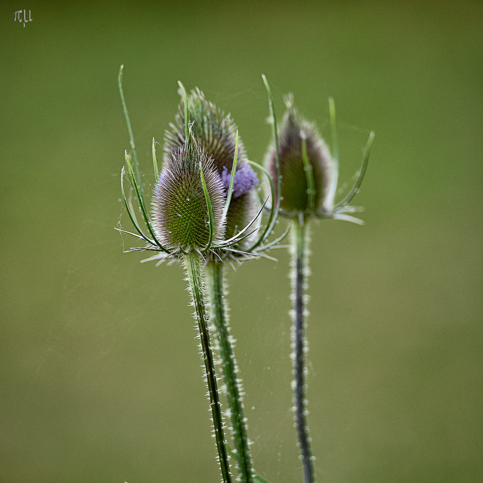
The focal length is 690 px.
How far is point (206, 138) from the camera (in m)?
0.325
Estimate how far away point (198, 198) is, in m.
0.301
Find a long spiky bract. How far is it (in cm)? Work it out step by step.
Position in the image: (129, 128)
Edge pixels: (121, 65), (141, 193)
Apparent span = sqrt((141 - 121)^2 + (193 - 65)^2) = 130 px
Real span ≈ 5.3 cm
Depth = focal length * real span / apparent span = 690 * 5.3 / 130 = 28.1 cm
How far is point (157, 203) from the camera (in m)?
0.311
